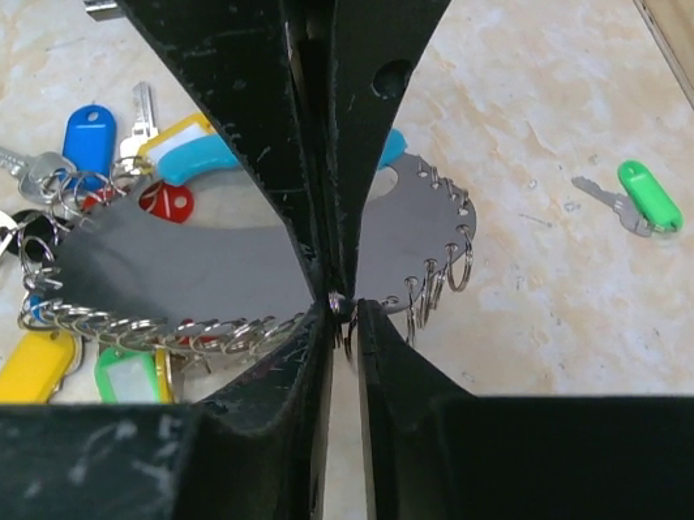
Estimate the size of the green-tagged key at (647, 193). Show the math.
True size ≈ 4.8 cm
Endpoints: (623, 163), (675, 230)
Size in pixels = √((675 - 623)² + (230 - 163)²) = 85 px
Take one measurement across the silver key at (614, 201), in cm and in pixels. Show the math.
True size ≈ 4.9 cm
Endpoints: (585, 177), (652, 233)
Size in pixels = √((652 - 585)² + (233 - 177)²) = 87 px
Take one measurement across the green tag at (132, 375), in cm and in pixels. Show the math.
True size ≈ 2.6 cm
Endpoints: (95, 375), (157, 375)
Size in pixels = 157 - 95 = 62 px
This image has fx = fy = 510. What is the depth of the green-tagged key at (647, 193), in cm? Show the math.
Depth = focal length · true size / size in pixels = 510 · 4.8 / 85 = 28.8 cm
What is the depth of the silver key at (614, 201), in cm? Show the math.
Depth = focal length · true size / size in pixels = 510 · 4.9 / 87 = 28.7 cm
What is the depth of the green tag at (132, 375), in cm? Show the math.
Depth = focal length · true size / size in pixels = 510 · 2.6 / 62 = 21.4 cm
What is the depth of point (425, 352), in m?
0.240
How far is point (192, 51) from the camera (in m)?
0.072
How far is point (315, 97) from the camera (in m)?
0.094
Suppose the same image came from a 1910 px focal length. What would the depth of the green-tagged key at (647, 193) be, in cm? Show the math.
Depth = focal length · true size / size in pixels = 1910 · 4.8 / 85 = 107.9 cm
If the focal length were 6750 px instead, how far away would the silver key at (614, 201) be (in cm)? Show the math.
Depth = focal length · true size / size in pixels = 6750 · 4.9 / 87 = 380.2 cm
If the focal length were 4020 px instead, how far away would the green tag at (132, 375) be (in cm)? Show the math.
Depth = focal length · true size / size in pixels = 4020 · 2.6 / 62 = 168.6 cm
